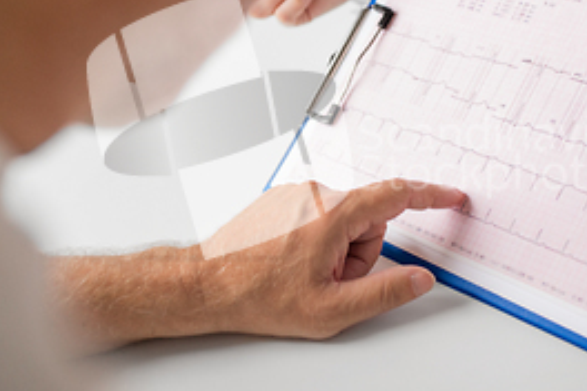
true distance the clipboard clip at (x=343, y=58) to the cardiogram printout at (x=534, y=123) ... 15.0 cm
